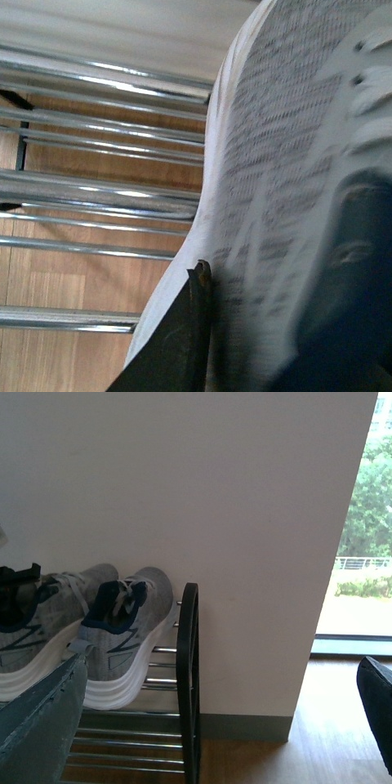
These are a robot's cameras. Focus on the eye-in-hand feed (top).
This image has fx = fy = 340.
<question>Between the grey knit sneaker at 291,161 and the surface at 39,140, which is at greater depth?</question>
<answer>the surface at 39,140</answer>
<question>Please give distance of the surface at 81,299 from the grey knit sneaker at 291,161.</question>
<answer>62.9 centimetres</answer>
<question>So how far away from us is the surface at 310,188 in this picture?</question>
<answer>8.0 centimetres</answer>
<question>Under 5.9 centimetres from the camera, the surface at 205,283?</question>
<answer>nope</answer>
